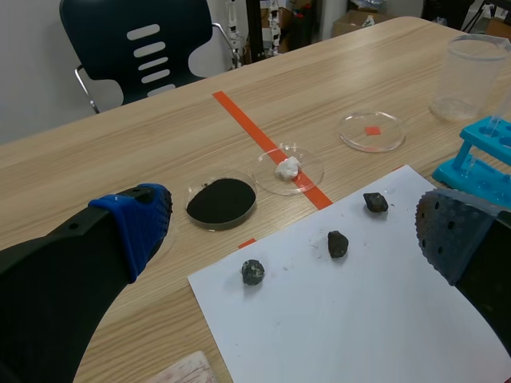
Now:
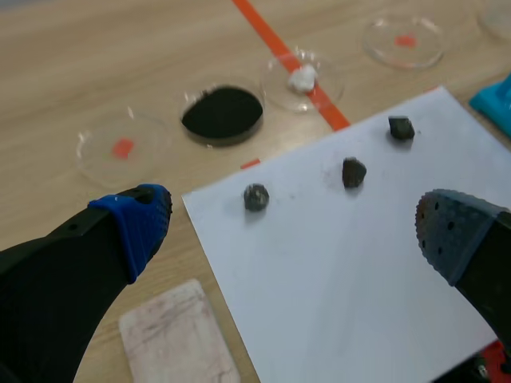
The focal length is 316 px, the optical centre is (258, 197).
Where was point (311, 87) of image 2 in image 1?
[296, 174]
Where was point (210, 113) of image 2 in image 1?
[211, 202]
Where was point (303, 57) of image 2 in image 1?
[287, 151]
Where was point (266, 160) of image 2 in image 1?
[260, 239]
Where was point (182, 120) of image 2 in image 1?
[187, 210]
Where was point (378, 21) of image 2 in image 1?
[348, 116]
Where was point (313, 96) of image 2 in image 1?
[298, 181]
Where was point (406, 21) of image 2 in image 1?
[371, 115]
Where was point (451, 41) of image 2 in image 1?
[410, 127]
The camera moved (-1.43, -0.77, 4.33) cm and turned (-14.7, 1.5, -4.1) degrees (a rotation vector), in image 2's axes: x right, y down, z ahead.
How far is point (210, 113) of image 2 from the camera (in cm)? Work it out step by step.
In image 1: (211, 202)
Lens distortion: small
Corrected for the turn = (211, 202) rotated by (14.7, -1.5, 4.1) degrees = (204, 115)
Disparity in x = 204 - 210 = -6 px, too small to triangulate
Depth by eye ≈ 32.0 cm
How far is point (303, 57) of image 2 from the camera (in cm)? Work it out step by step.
In image 1: (287, 151)
Lens distortion: small
Corrected for the turn = (287, 151) rotated by (14.7, -1.5, 4.1) degrees = (287, 65)
Disparity in x = 287 - 303 = -16 px
Pixels from centre = 287 - 258 = 29 px
Depth = (focal length · move right - pixels from centre · move ahead) / disparity = (316 · (-1.43) - 29 · 4.33) / (-16) = (-451.88 - 125.57) / (-16) = -577.45 / (-16) = 36.1 cm
